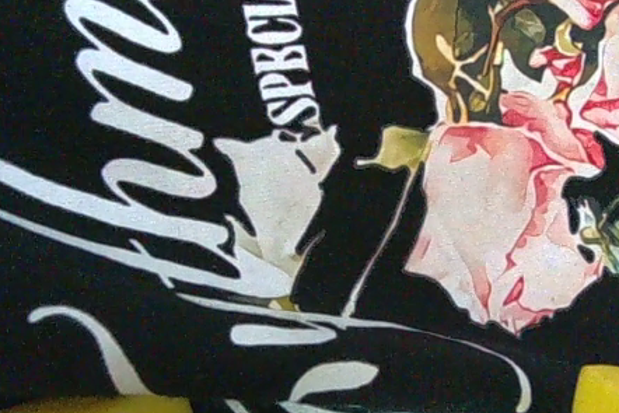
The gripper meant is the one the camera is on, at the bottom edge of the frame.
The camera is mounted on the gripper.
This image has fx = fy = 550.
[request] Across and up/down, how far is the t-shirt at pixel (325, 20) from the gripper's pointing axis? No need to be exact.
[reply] You'd move 1 centimetre to the left and 5 centimetres up.
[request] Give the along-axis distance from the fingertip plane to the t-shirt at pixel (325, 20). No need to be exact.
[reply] 4 centimetres.
